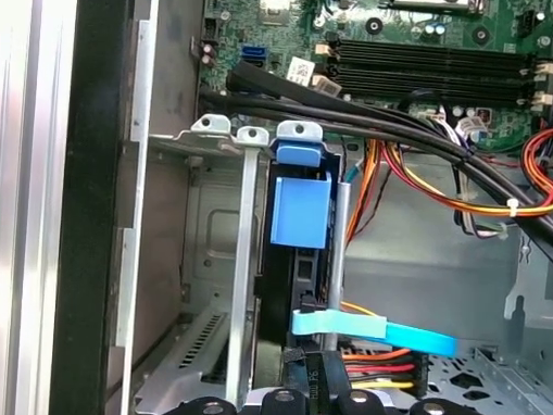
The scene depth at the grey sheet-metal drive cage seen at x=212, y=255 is 32.6 cm.
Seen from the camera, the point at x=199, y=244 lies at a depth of 32.6 cm.
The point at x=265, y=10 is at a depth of 30.0 cm.
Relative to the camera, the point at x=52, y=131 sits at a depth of 33.5 cm.
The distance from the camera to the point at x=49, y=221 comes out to 33.8 cm.
